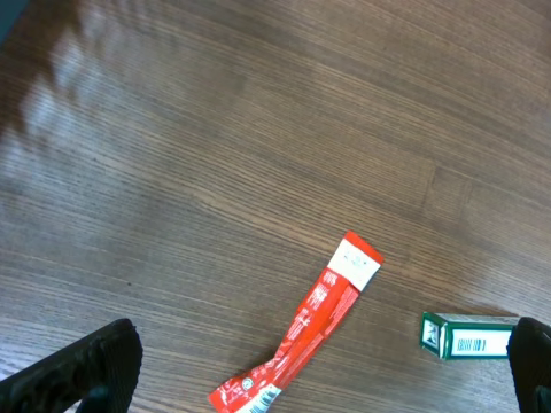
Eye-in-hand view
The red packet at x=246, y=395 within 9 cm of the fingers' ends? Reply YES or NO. NO.
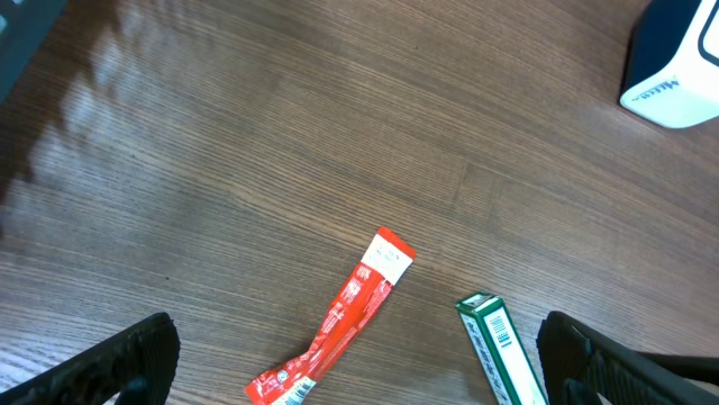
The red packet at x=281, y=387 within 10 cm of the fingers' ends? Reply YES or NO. NO.
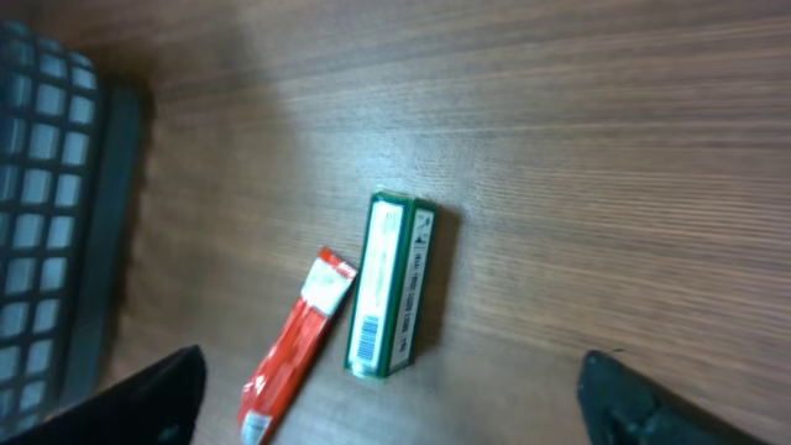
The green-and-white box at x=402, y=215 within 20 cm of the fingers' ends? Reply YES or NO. YES.
